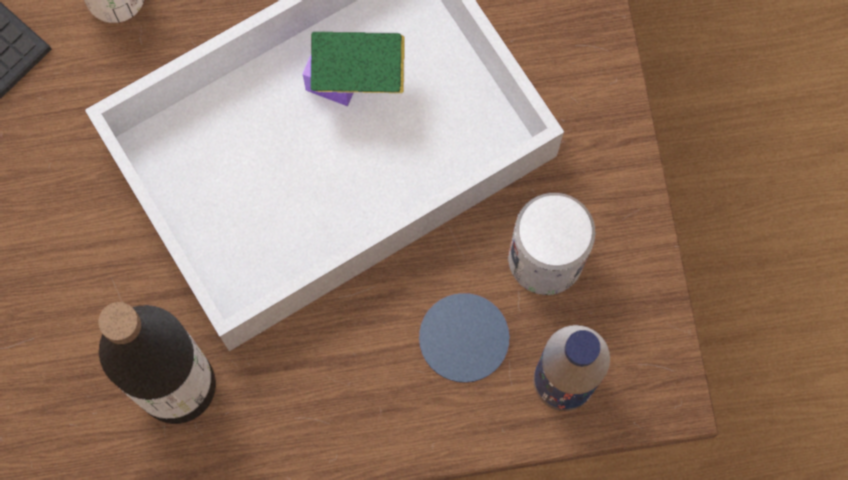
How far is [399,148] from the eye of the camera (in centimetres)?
152.3

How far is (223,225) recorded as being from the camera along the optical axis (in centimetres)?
150.1

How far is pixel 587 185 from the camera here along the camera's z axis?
151.7 cm

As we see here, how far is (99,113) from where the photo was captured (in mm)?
1454

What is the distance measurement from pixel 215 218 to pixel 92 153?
144mm

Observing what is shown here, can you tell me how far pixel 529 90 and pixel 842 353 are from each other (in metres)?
1.023

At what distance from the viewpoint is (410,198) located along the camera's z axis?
4.951 feet

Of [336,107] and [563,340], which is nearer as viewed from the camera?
[563,340]

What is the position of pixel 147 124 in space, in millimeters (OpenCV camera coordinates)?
(-279, -117, 1527)

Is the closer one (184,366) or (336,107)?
(184,366)

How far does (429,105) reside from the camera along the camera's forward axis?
1.535 m

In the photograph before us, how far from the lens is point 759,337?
7.496 ft

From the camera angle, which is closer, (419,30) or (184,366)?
(184,366)

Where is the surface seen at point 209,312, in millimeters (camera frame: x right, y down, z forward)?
(-199, 67, 1404)

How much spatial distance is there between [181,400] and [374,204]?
0.290 metres

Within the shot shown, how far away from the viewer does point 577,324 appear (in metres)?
1.480

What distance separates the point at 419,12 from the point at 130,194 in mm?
349

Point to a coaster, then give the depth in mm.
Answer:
(464, 337), 1472 mm
